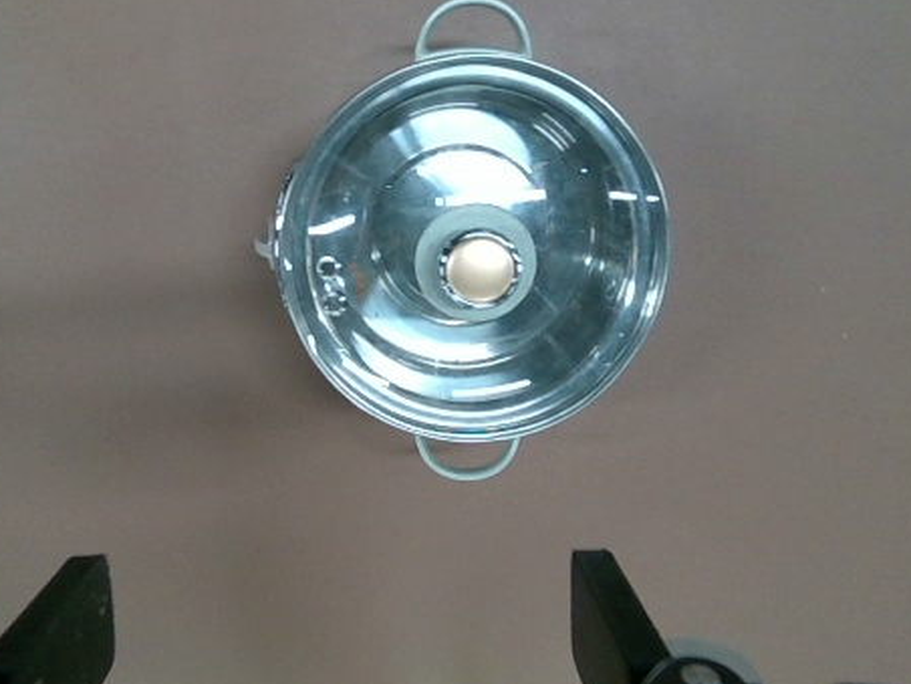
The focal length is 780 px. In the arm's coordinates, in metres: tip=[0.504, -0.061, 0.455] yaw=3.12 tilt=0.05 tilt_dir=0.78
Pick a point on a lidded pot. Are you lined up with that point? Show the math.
Lidded pot: pixel (472, 269)
Where the gripper would land: (394, 280)
Offset right in the image ~ 0.046 m
Offset up in the image ~ 0.024 m
Image right, in the arm's axes = (cos(yaw), sin(yaw)) = (cos(3.12), sin(3.12)) = (-1.000, 0.022)
Image up, in the arm's axes = (-sin(yaw), cos(yaw)) = (-0.022, -1.000)
Move = offset right * image right + offset up * image up = 0.046 * (-1.000, 0.022) + 0.024 * (-0.022, -1.000) = (-0.047, -0.023) m
Target = tip + move = (0.504, -0.061) + (-0.047, -0.023) = (0.457, -0.084) m
Distance to move = sqrt((-0.047)**2 + (-0.023)**2) = 0.052 m
Lined up (within 0.02 m)? 0.052 >= 0.02, so no
